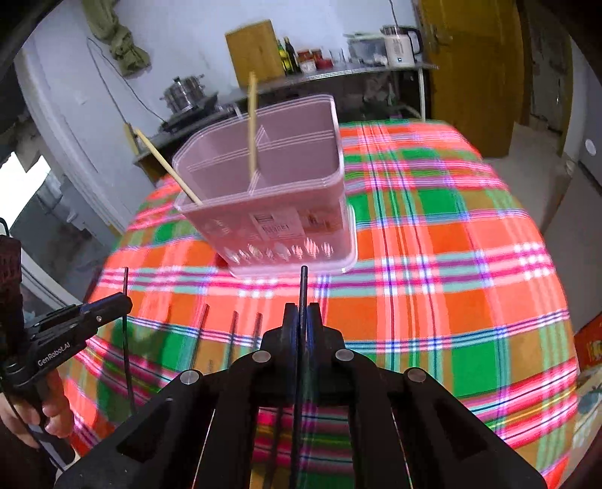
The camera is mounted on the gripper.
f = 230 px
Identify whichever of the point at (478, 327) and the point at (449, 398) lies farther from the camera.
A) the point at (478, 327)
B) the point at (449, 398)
A
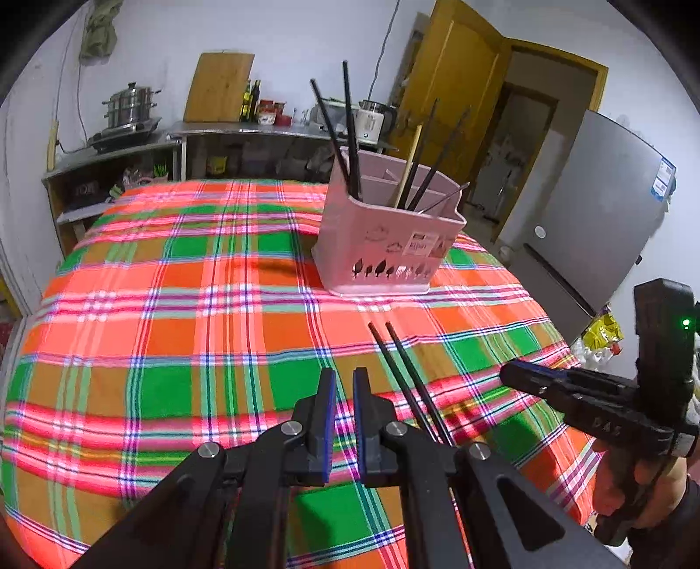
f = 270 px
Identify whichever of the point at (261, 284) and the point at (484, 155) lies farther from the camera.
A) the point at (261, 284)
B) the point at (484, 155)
B
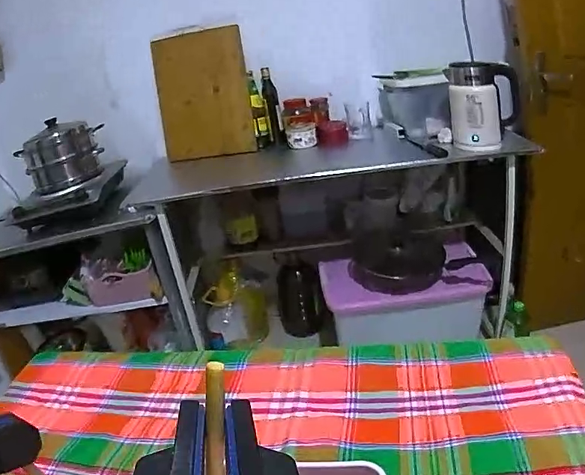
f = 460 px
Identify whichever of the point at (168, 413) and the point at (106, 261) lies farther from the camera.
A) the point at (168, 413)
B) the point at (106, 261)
B
